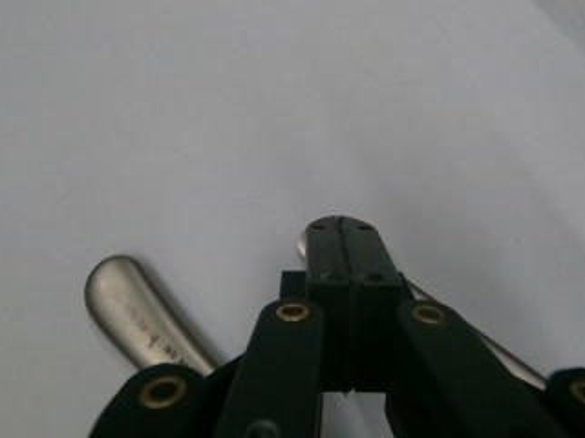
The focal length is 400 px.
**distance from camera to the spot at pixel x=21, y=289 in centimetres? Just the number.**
11.4

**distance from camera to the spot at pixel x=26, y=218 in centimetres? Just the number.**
12.4

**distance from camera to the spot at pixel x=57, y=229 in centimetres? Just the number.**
12.2

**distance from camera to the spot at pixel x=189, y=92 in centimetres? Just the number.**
14.2

